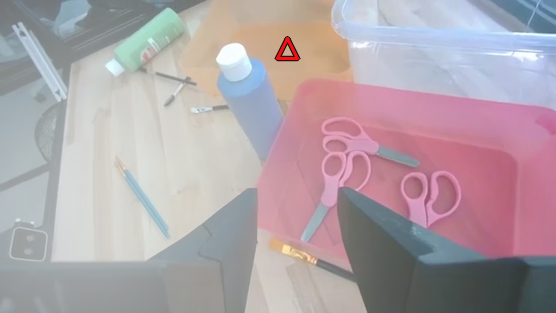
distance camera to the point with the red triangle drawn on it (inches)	19
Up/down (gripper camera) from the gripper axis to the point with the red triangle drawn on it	up
